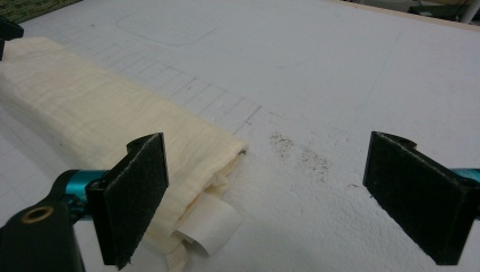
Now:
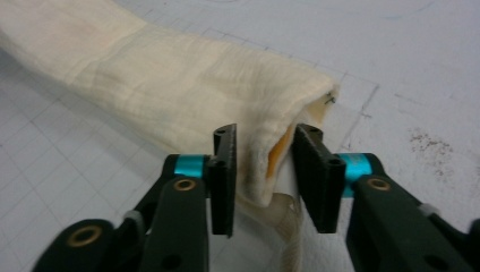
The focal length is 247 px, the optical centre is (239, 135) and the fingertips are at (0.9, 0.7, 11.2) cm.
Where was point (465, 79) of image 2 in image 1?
[311, 106]
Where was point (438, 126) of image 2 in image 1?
[288, 131]
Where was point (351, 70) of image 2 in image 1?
[246, 96]
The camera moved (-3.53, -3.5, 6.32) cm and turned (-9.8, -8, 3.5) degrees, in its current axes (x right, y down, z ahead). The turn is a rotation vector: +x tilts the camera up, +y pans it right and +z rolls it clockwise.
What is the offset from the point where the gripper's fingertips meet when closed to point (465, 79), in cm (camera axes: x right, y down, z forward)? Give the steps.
Same point in image 1: (311, 106)
Lens distortion: small
With the camera's turn undone = (311, 106) rotated by (9.8, 8, -3.5) degrees = (351, 53)
Parallax in x = 351 - 465 = -114 px
Pixels from centre = 351 - 239 = 112 px
Depth = (focal length * move right - pixels from centre * move ahead) / parallax = (247 * (-3.53) - 112 * 6.32) / (-114) = (-871.91 - 707.84) / (-114) = -1579.75 / (-114) = 13.9 cm
Right of the camera ≈ 12.9 cm
Down from the camera ≈ -3.2 cm
Offset = (right, down, depth) - fingertips = (12.9, -3.2, 13.9) - (0.9, 0.7, 11.2) = (12.0, -3.9, 2.7) cm
If I closed now, would that point be between the fingertips? no
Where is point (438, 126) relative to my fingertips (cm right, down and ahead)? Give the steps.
Same point in image 1: (288, 131)
Lens distortion: small
With the camera's turn undone = (288, 131) rotated by (9.8, 8, -3.5) degrees = (325, 83)
Parallax in x = 325 - 438 = -113 px
Pixels from centre = 325 - 239 = 86 px
Depth = (focal length * move right - pixels from centre * move ahead) / parallax = (247 * (-3.53) - 86 * 6.32) / (-113) = (-871.91 - 543.52) / (-113) = -1415.43 / (-113) = 12.5 cm
Right of the camera ≈ 10.2 cm
Down from the camera ≈ -0.5 cm
Offset = (right, down, depth) - fingertips = (10.2, -0.5, 12.5) - (0.9, 0.7, 11.2) = (9.3, -1.2, 1.3) cm
If I closed now, would that point be between the fingertips? no
